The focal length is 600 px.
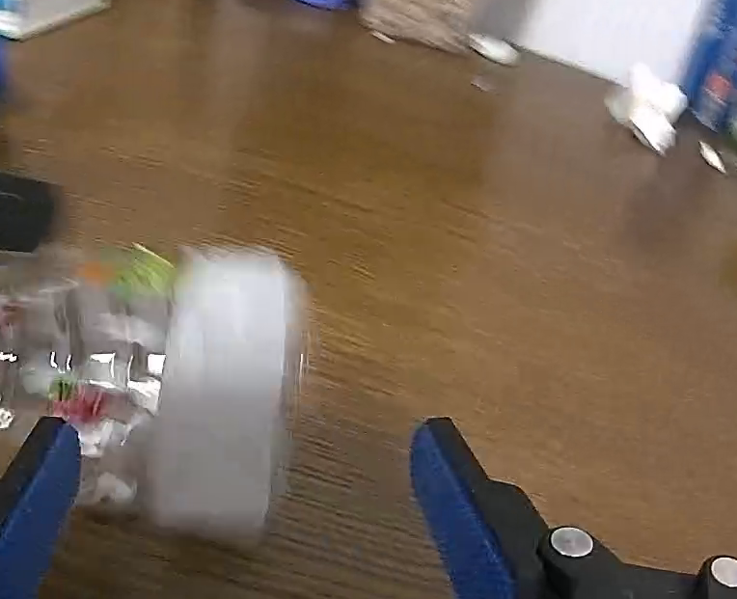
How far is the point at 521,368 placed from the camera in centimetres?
23.2

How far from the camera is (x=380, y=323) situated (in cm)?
23.1

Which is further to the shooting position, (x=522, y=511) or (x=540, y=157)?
(x=540, y=157)

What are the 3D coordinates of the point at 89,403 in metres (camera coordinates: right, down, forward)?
(-0.063, 0.025, 0.124)

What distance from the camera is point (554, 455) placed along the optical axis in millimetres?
204

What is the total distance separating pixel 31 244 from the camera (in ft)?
0.426

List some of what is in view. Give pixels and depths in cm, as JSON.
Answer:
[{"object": "brown wooden tabletop", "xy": [449, 241], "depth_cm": 27.9}]

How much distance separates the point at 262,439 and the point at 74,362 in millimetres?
48

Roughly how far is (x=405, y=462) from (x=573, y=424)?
7.3cm

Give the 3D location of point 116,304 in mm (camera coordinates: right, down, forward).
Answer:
(-59, 2, 130)

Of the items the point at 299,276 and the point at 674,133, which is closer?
the point at 299,276

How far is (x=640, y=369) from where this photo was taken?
0.247 metres

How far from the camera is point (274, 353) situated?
0.126 metres

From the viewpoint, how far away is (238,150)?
297 mm

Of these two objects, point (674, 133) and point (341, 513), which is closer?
point (341, 513)

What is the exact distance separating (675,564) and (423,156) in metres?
0.247

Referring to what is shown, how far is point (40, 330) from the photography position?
0.125 metres

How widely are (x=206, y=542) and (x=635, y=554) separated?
0.144 meters
